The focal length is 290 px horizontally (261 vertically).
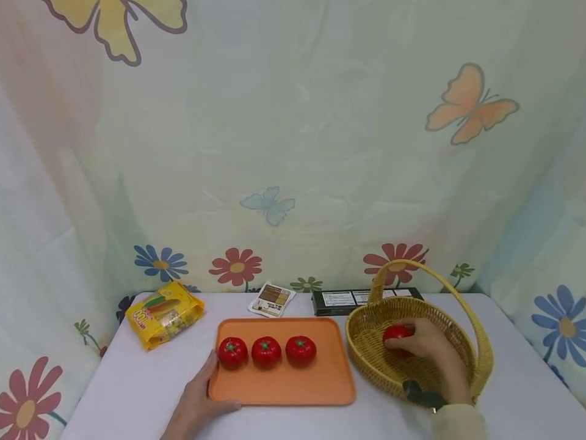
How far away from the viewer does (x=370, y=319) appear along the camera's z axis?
2.432ft

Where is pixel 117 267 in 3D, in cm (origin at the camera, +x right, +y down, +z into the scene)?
(-48.6, 14.7, 75.0)

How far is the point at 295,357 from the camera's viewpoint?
63.3cm

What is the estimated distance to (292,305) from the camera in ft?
2.662

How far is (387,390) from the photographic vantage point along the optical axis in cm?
61.1

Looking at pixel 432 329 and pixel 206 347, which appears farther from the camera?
pixel 206 347

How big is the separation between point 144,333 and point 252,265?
13.25 inches

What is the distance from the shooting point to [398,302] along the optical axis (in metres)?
0.758

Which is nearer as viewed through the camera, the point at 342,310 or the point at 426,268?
the point at 426,268

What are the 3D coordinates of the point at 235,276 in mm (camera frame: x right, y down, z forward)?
(-167, 183, 826)

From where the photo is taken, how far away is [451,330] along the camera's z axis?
692mm

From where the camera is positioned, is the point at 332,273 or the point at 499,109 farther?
the point at 332,273

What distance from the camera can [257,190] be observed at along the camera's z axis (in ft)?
2.103

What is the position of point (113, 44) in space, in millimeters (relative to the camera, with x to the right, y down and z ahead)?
(-274, -299, 414)

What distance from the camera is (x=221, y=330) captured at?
0.726m

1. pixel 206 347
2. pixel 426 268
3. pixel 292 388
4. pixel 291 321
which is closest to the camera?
pixel 426 268

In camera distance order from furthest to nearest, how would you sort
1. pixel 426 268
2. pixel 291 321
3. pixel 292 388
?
pixel 291 321
pixel 292 388
pixel 426 268

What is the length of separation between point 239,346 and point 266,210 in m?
0.351

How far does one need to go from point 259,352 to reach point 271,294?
0.219 meters

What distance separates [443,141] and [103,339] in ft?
3.124

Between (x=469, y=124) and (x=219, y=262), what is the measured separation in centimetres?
64.7

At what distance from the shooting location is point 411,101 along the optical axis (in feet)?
1.853

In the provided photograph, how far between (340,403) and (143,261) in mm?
606
